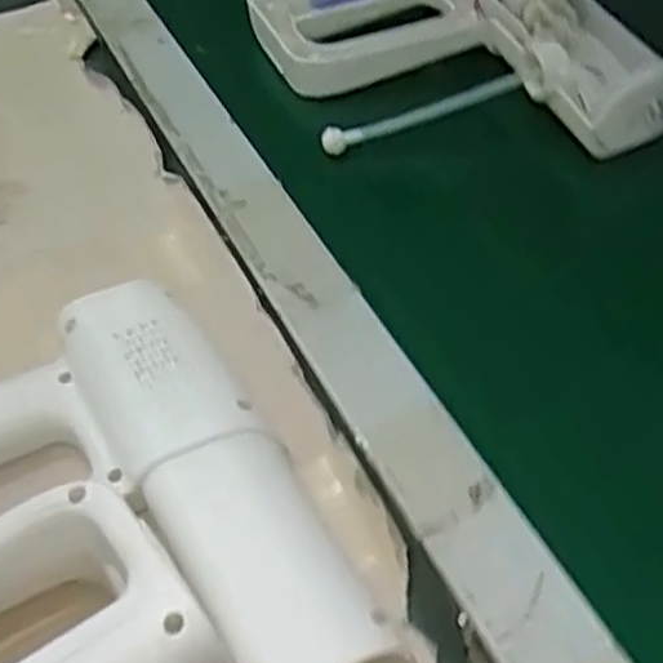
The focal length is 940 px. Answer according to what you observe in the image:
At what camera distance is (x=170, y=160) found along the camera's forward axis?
0.494 meters

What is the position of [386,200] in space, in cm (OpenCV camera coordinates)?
(3.4, -8.1, 58.2)

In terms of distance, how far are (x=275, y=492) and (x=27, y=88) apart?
0.340 metres

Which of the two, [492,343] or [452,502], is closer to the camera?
[452,502]

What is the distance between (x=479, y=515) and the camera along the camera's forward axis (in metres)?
0.376

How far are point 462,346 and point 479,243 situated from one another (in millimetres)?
106

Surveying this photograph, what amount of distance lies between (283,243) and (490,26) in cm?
19.8

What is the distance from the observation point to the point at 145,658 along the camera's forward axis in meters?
0.306

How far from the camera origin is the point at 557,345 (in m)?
0.750

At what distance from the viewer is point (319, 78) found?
549mm

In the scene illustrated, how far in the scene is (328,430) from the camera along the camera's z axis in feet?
1.348

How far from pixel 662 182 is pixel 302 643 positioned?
46.6 centimetres

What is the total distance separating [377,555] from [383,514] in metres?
0.019

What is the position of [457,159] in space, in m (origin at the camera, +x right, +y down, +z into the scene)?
(0.076, -0.105, 0.571)

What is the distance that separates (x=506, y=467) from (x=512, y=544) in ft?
1.489

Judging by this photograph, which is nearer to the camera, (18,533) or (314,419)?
(18,533)

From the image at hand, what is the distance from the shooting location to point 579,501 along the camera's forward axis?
847mm

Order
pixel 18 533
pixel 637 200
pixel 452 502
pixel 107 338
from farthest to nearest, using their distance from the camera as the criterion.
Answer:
pixel 637 200
pixel 107 338
pixel 452 502
pixel 18 533

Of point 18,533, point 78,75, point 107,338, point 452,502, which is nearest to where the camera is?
point 18,533

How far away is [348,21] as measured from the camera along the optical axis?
586mm

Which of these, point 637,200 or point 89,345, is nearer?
point 89,345

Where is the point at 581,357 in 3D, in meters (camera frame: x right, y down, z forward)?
(0.199, 0.021, 0.765)

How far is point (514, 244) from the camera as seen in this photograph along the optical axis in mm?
664
